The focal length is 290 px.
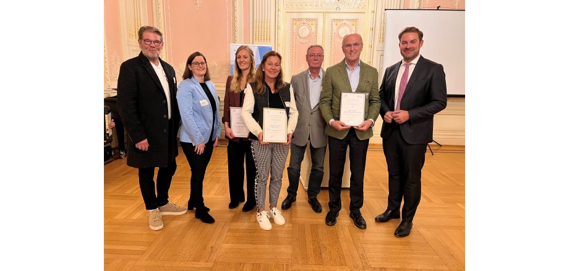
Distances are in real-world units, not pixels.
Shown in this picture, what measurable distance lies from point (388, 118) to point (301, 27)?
4.23m

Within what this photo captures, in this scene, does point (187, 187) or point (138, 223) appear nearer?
point (138, 223)

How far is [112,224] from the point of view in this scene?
2.51 meters

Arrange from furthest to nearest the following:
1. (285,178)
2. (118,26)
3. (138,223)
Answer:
(118,26)
(285,178)
(138,223)

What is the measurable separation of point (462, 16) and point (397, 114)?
193 inches

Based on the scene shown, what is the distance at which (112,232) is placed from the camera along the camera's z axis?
2.37m

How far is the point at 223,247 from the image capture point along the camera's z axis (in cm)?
216

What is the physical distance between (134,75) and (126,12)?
158 inches

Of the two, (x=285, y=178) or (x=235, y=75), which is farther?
(x=285, y=178)

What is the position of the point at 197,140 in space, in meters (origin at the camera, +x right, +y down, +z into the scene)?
(-0.72, 0.04, 2.39)

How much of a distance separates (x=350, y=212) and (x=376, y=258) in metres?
0.62

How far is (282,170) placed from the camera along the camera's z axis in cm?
251

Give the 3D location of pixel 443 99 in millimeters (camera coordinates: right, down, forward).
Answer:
(1207, -271, 2197)

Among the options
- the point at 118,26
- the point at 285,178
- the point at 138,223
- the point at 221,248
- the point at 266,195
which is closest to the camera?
the point at 221,248

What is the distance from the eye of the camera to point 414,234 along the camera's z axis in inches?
95.2

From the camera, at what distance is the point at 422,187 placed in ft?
11.9

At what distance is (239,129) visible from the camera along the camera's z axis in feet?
8.65

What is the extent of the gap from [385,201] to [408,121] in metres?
1.21

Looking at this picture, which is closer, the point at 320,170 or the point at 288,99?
the point at 288,99

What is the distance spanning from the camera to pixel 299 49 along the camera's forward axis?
19.8 feet

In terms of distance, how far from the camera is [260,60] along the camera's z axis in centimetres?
575

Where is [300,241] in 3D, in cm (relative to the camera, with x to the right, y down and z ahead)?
(13, 83, 225)

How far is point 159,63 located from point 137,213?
1.45 meters
